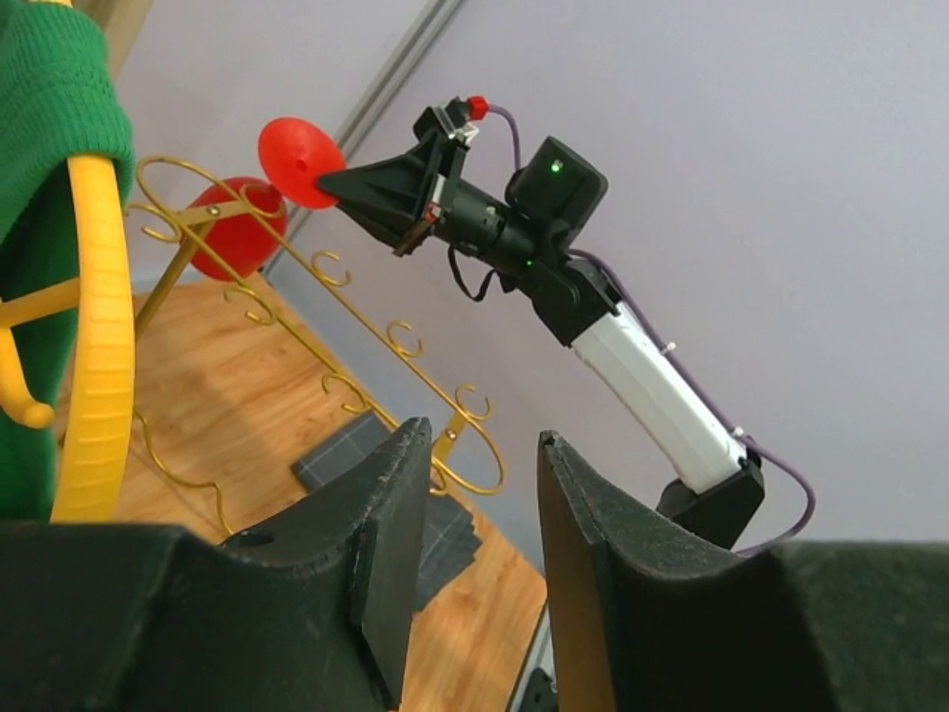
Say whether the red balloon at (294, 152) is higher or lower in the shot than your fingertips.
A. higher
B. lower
A
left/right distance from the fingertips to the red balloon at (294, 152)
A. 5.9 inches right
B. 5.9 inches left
B
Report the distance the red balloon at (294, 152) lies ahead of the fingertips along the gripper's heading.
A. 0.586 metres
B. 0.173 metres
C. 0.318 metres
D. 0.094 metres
C
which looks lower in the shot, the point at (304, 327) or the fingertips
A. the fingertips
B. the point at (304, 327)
A
